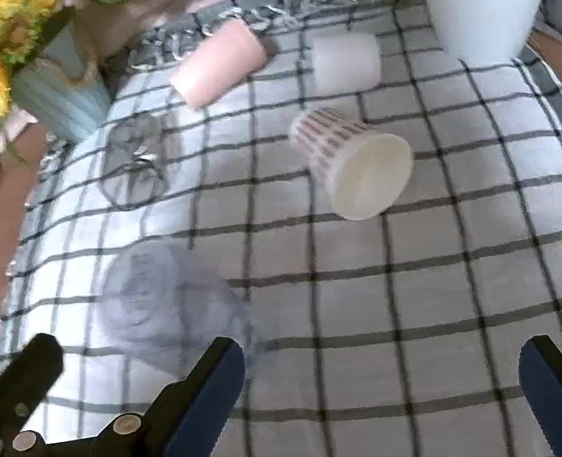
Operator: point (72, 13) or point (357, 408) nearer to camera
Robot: point (357, 408)
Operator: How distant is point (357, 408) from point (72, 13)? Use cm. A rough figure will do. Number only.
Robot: 56
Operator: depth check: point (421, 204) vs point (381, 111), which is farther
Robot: point (381, 111)
